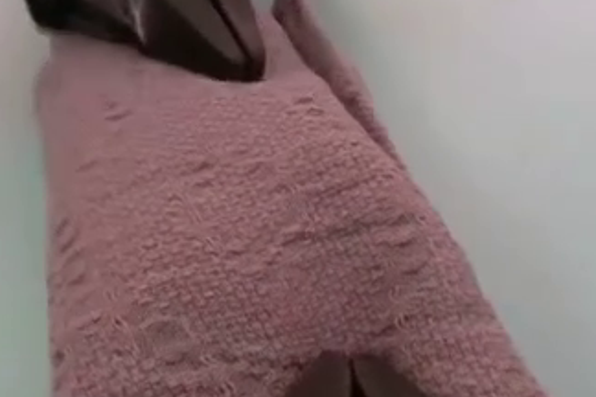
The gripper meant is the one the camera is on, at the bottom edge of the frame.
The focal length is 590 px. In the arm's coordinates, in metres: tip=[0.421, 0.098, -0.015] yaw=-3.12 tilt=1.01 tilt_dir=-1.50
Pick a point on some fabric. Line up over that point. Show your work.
Fabric: pixel (254, 250)
Spot straight below the gripper: (344, 379)
Gap right in the picture ≈ -0.016 m
Gap up in the picture ≈ 0.019 m
Picture right, in the arm's axes = (cos(yaw), sin(yaw)) = (cos(-3.12), sin(-3.12)) = (-1.000, -0.022)
Picture up, in the arm's axes = (-sin(yaw), cos(yaw)) = (0.022, -1.000)
Move = gap right × picture right + gap up × picture up = -0.016 × (-1.000, -0.022) + 0.019 × (0.022, -1.000) = (0.016, -0.019) m
New position = tip + move = (0.421, 0.098) + (0.016, -0.019) = (0.437, 0.079) m
Length of the move = √(0.016² + (-0.019)²) = 0.025 m
Lined up already (within 0.02 m)? 0.025 ≥ 0.02, so no
